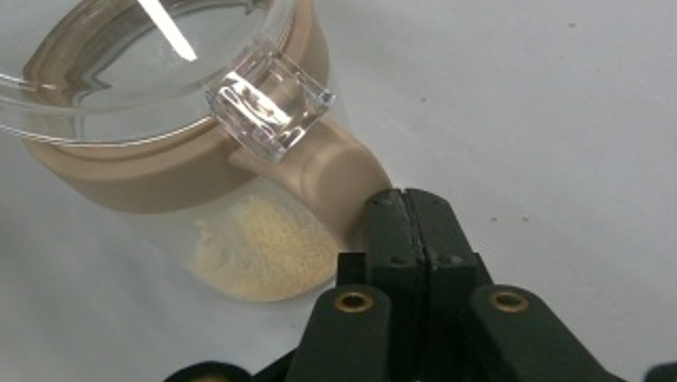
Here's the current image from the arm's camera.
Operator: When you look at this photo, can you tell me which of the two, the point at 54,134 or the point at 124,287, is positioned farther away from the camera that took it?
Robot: The point at 124,287.
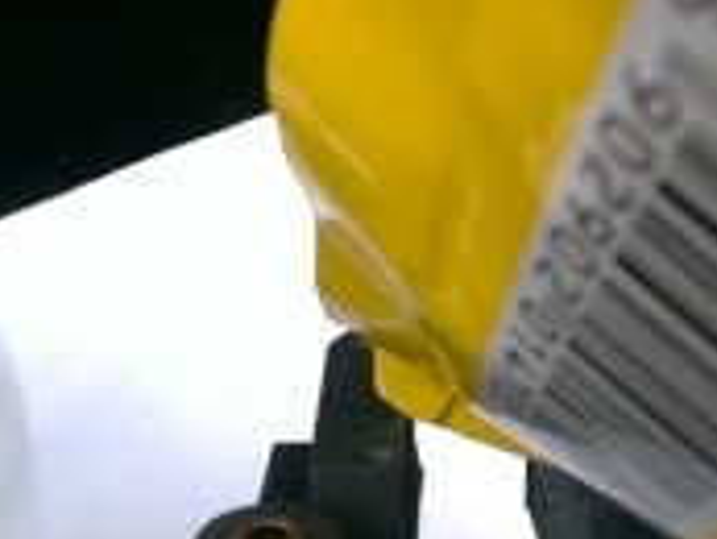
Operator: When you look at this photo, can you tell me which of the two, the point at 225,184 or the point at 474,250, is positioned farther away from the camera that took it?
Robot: The point at 225,184.
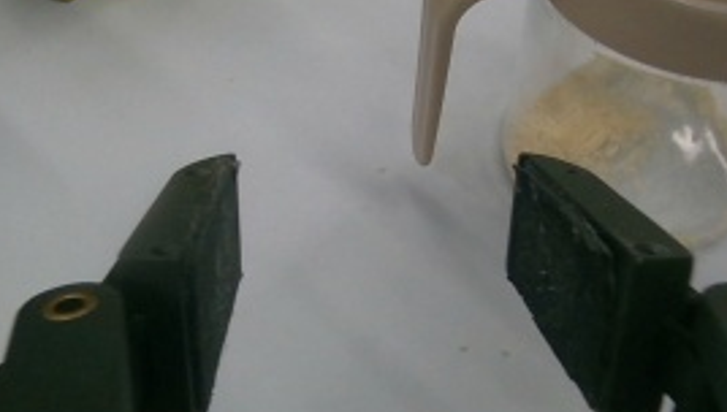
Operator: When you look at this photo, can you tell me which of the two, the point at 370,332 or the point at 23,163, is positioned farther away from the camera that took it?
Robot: The point at 23,163.
